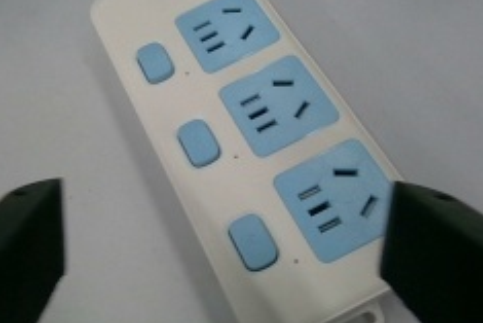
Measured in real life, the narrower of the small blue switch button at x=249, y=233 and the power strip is the small blue switch button.
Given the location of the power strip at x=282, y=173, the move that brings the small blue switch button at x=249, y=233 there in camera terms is 0.5 in right, 0.8 in up and 0.3 in forward.
